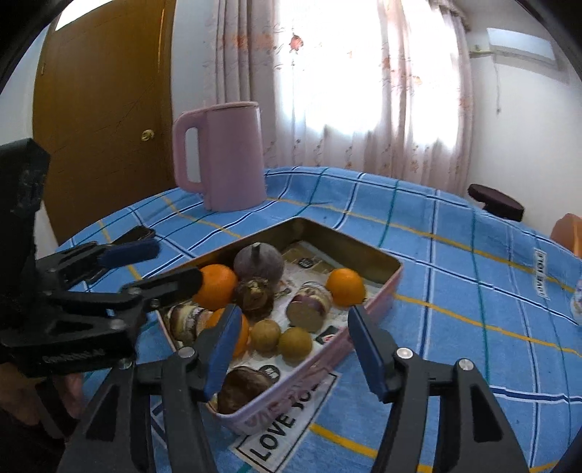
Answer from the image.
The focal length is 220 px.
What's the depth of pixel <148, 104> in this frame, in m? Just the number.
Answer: 0.702
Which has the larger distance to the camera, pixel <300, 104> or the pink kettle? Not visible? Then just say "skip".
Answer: pixel <300, 104>
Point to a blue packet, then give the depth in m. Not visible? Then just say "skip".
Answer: skip
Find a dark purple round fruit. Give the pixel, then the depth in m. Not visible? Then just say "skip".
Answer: <259, 262>, 0.207 meters
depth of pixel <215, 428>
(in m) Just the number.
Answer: 0.110
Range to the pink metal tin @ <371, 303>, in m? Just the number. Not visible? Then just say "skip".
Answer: 0.152
